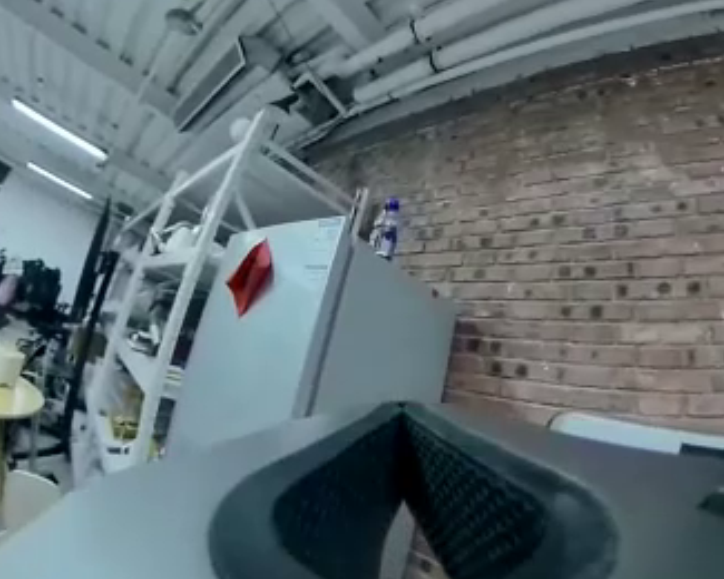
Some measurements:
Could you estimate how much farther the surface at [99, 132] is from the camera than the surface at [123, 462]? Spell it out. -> Seven feet
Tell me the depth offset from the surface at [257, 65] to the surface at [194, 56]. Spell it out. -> One foot
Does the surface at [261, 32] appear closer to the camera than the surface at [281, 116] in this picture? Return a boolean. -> False
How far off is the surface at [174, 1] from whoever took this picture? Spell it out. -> Five feet
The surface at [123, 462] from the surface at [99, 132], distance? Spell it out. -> Thirteen feet
